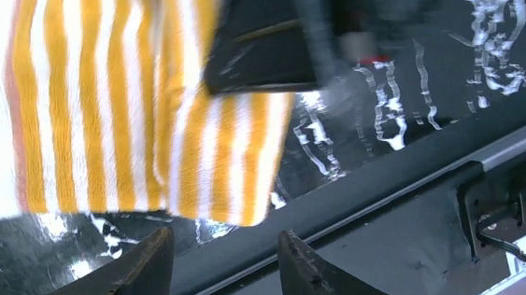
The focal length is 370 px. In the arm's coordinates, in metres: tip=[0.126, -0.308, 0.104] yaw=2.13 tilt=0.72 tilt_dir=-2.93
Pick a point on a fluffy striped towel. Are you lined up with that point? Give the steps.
Fluffy striped towel: pixel (72, 105)
Spot straight below the gripper: (202, 215)
Gap right in the image: about -0.062 m
Gap up in the image: about 0.055 m
Image right, in the arm's axes = (cos(yaw), sin(yaw)) = (cos(2.13), sin(2.13)) = (-0.531, 0.848)
Image up, in the arm's axes = (-sin(yaw), cos(yaw)) = (-0.848, -0.531)
Move = gap right * image right + gap up * image up = -0.062 * (-0.531, 0.848) + 0.055 * (-0.848, -0.531) = (-0.014, -0.082) m
Target = tip + move = (0.126, -0.308) + (-0.014, -0.082) = (0.112, -0.390) m
Distance to move = sqrt((-0.014)^2 + (-0.082)^2) = 0.083 m
Lined up (within 0.02 m)? 0.083 >= 0.02, so no
